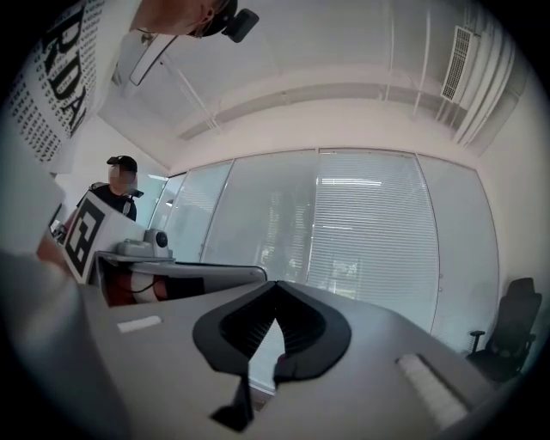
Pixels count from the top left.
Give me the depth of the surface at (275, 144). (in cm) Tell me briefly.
From the lens, the surface at (275, 144) is about 152.8cm away.
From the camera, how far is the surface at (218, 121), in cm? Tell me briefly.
The range from the camera to the surface at (218, 121) is 225.6cm.
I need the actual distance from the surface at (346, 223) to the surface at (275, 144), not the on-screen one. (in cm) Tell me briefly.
Straight-line distance, the surface at (346, 223) to the surface at (275, 144): 125.9cm.
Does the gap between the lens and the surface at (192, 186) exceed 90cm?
Yes.
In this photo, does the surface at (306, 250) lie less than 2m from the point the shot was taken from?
Yes.
